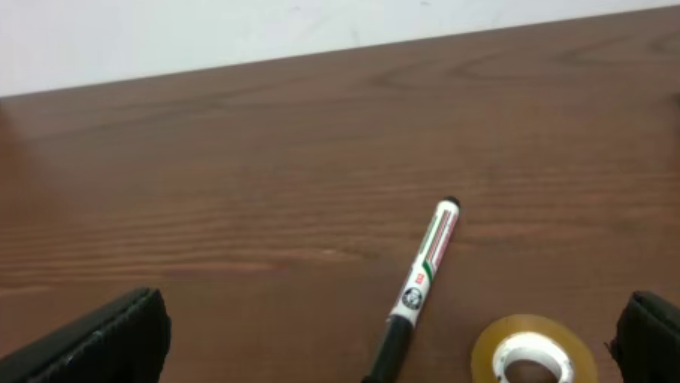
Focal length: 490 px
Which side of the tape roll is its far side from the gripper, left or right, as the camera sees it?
Right
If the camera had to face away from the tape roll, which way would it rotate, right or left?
Left
